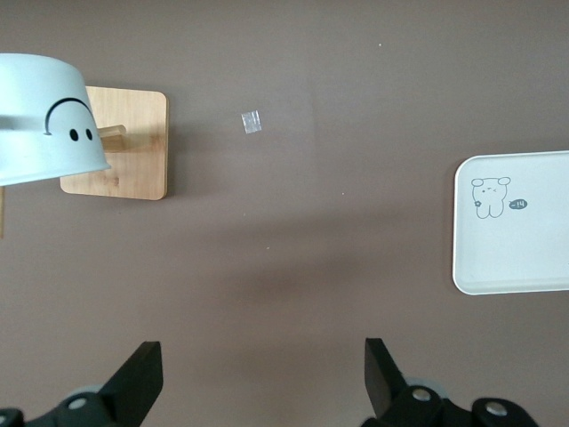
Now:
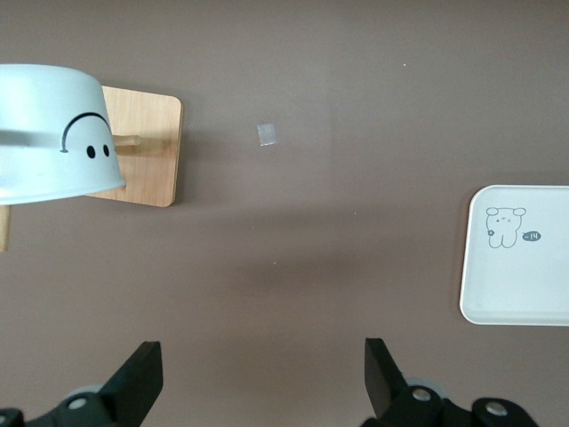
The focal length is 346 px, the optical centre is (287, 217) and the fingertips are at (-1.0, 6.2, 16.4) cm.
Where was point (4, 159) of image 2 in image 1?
out of view
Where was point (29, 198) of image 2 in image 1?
[18, 179]
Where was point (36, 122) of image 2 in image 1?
[19, 106]
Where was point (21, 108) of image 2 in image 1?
[4, 94]
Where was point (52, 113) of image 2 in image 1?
[34, 98]
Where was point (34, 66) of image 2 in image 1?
[13, 54]
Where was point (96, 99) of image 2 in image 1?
[77, 86]
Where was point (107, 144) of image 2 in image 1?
[90, 129]
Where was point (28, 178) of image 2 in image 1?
[15, 160]
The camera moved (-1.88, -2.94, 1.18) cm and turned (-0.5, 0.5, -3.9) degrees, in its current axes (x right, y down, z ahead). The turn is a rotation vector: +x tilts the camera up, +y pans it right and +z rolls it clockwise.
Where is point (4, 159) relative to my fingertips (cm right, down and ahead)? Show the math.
In image 1: out of view, so can't triangulate
Depth ≈ 22.5 cm
Right of the camera ≈ -18.6 cm
Down from the camera ≈ -3.8 cm
From the fingertips = (right, down, depth) − fingertips = (-18.6, -3.8, 22.5) − (-1.0, 6.2, 16.4) = (-17.6, -10.0, 6.1) cm
Between the fingers? no
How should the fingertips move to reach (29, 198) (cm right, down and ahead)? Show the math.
In image 1: (18, 179)
Lens distortion: small
Without the rotation = (18, 179) rotated by (0.5, -0.5, 3.9) degrees = (16, 157)
Shift in y = 157 − 198 = -41 px
Pixels from centre = 157 − 217 = -60 px
Depth = (focal length × move down − pixels from centre × move ahead) ÷ shift = (346 × (-2.94) − (-60) × 1.18) ÷ (-41) = (-1017.24 − (-70.8)) ÷ (-41) = -946.44 ÷ (-41) = 23.1 cm
Right of the camera ≈ -17.4 cm
Down from the camera ≈ -1.3 cm
From the fingertips = (right, down, depth) − fingertips = (-17.4, -1.3, 23.1) − (-1.0, 6.2, 16.4) = (-16.4, -7.5, 6.7) cm
Between the fingers? no
